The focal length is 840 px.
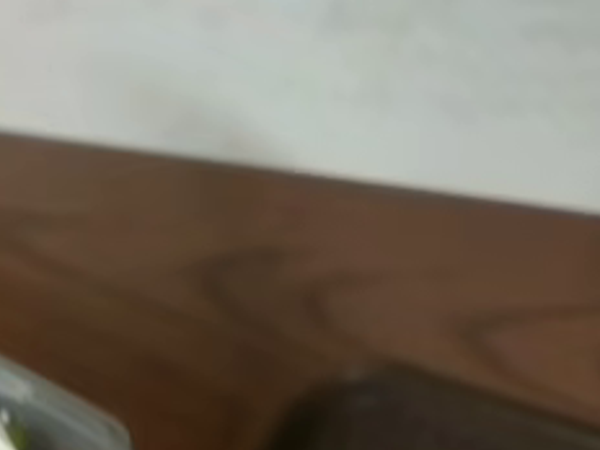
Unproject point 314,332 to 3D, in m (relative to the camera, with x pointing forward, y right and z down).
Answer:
(0.534, 0.011, 0.068)

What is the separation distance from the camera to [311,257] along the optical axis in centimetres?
57.9

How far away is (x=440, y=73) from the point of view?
1.624 feet

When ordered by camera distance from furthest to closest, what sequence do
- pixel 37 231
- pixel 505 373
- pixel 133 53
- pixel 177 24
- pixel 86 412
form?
pixel 37 231
pixel 133 53
pixel 177 24
pixel 505 373
pixel 86 412

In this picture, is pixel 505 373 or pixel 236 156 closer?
pixel 505 373

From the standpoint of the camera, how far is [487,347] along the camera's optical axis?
480mm

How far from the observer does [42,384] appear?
1.489 feet

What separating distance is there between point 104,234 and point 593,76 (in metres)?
0.391

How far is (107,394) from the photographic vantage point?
56.0 centimetres

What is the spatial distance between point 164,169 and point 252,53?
0.170 meters

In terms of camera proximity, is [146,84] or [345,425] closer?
[345,425]

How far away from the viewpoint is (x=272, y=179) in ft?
2.123

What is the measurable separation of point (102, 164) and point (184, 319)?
0.205m

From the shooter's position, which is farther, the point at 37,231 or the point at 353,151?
the point at 37,231

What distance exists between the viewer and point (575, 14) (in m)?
0.417

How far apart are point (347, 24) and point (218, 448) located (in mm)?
260

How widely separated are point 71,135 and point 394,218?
0.327m

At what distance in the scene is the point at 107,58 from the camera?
651mm

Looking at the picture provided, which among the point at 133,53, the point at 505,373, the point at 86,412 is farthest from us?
the point at 133,53

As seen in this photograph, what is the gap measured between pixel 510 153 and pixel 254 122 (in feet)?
0.645

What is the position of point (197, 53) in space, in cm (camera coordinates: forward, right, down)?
(59.5, -6.5, -11.6)

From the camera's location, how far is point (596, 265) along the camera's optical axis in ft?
1.612

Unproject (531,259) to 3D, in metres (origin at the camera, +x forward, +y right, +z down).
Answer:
(0.511, 0.145, 0.022)
